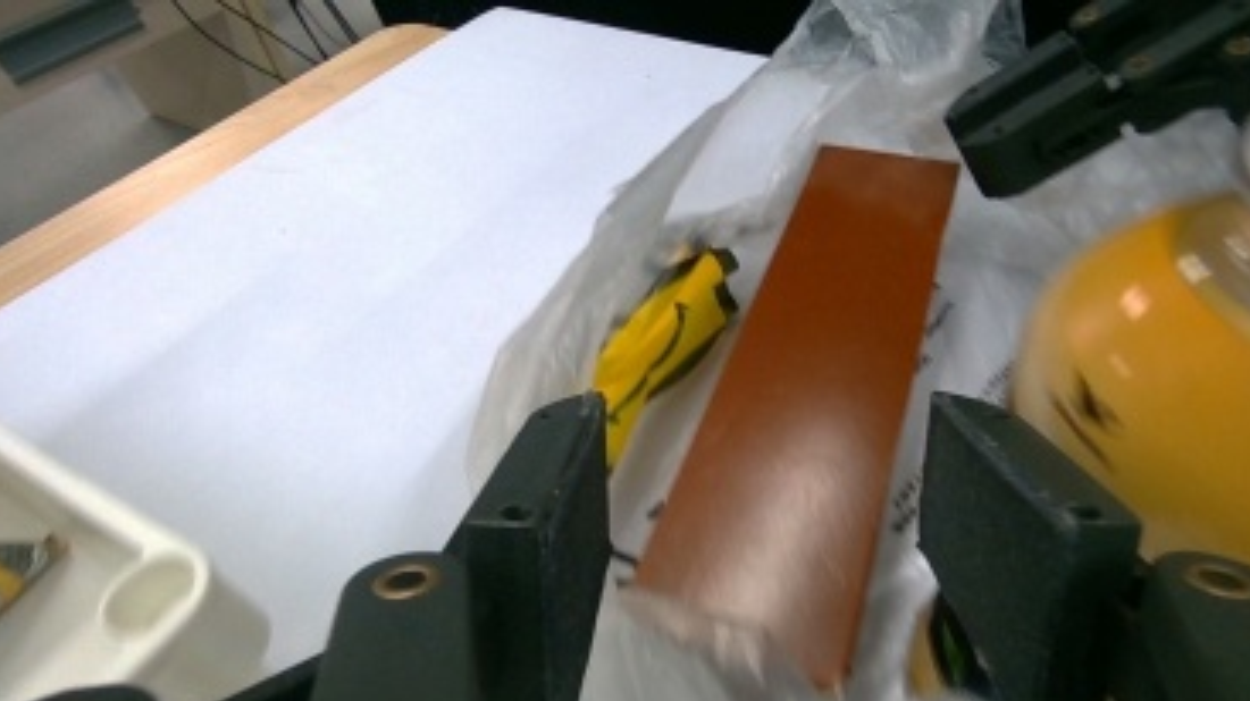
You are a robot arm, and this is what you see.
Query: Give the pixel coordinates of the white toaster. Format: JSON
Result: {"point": null}
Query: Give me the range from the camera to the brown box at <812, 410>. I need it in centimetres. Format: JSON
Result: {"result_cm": 18.2}
